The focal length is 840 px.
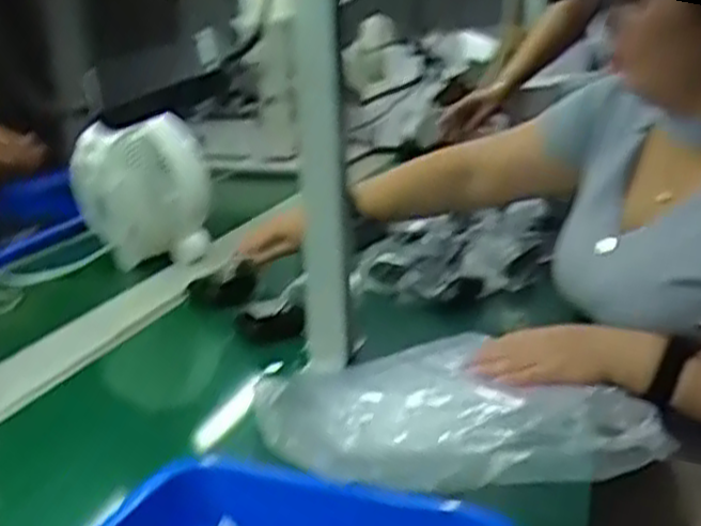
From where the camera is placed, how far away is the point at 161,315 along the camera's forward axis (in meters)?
1.184

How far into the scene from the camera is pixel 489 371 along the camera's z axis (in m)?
0.850

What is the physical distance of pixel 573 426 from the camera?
0.748 meters

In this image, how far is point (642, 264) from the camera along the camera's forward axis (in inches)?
34.04

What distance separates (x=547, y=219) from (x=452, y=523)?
0.743 m

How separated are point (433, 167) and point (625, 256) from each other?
361mm

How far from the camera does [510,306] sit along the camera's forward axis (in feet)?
3.532

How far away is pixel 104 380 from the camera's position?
1.304m

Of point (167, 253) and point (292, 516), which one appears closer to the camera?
point (292, 516)

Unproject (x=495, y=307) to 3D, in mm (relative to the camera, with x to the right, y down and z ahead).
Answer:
(183, 56, 1069)

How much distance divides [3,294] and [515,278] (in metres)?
0.720

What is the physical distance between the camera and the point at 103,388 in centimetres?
131.0

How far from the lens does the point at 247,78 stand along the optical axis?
2.259 m

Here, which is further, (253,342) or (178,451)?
(178,451)

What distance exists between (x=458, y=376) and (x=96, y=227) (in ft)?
2.365

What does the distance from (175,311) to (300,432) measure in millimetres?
517

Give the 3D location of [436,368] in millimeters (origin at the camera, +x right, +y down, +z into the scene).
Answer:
(88, 109, 870)

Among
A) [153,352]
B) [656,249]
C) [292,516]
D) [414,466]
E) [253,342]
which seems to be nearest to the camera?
[292,516]

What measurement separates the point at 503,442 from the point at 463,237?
0.507m

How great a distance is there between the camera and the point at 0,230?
61.53 inches

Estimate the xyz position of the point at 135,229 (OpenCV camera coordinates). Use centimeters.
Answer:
(-33.1, -5.2, 127.3)

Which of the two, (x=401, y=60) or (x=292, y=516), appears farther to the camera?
(x=401, y=60)

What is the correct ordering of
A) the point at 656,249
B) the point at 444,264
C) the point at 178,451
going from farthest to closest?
1. the point at 178,451
2. the point at 444,264
3. the point at 656,249
